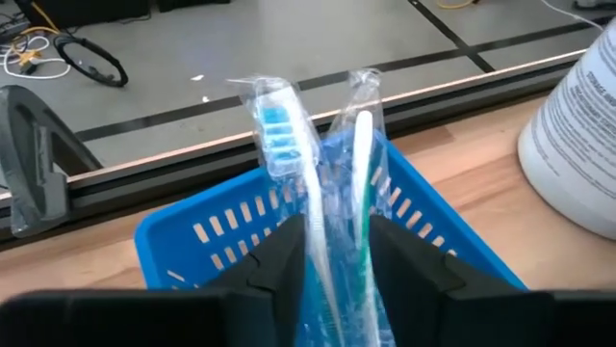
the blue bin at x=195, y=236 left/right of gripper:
left
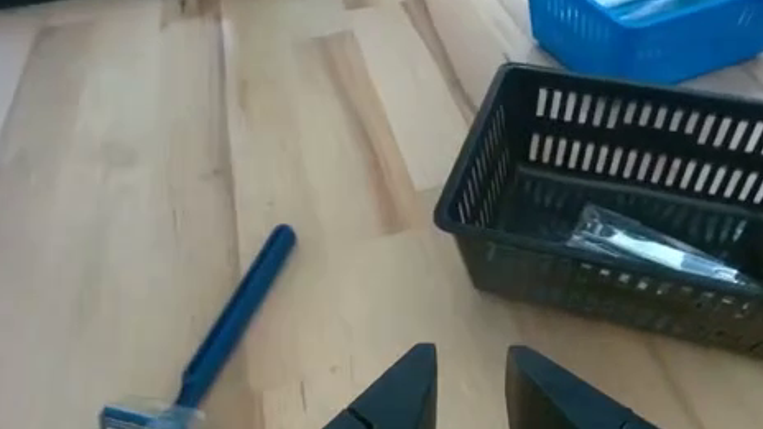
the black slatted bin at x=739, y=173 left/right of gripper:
right
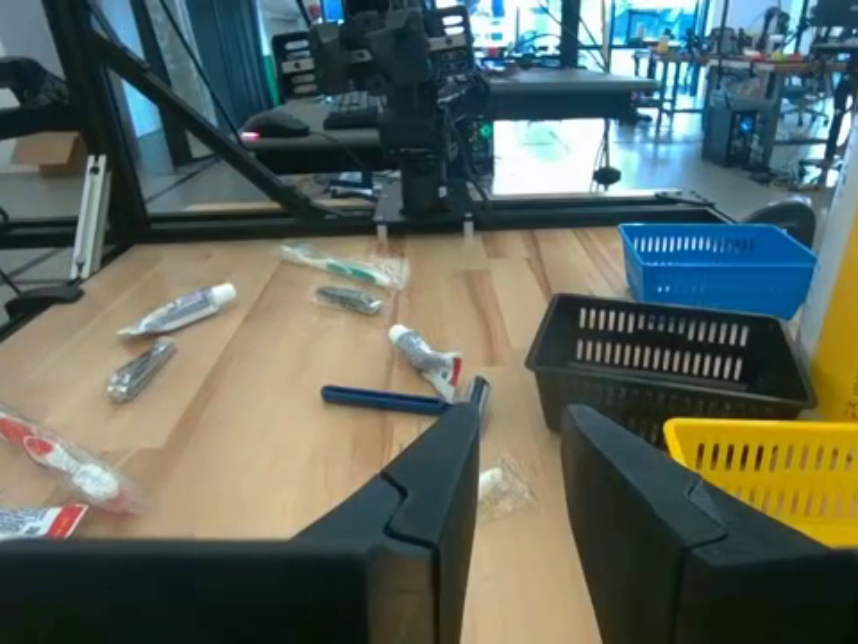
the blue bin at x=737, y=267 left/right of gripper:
right
